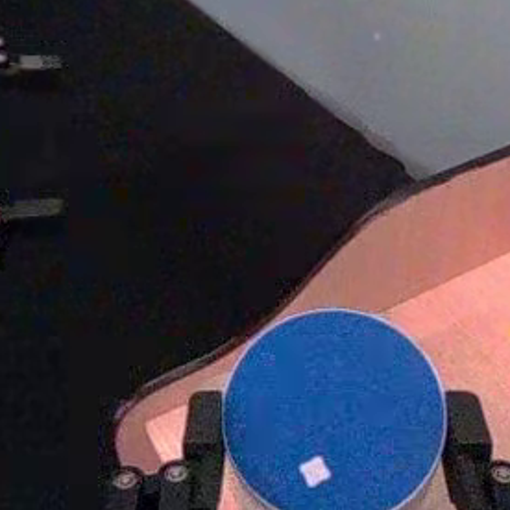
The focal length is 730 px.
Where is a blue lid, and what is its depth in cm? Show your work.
Pixel: (335, 400)
Endpoints: (224, 418), (444, 418)
Size in pixels = 444 - 224 = 220 px
Actual size ≈ 4.6 cm
Distance = focal length · actual size / size in pixels = 730 · 4.6 / 220 = 15.3 cm
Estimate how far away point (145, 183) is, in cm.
49.3
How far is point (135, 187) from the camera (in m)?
0.489
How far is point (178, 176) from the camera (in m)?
0.498
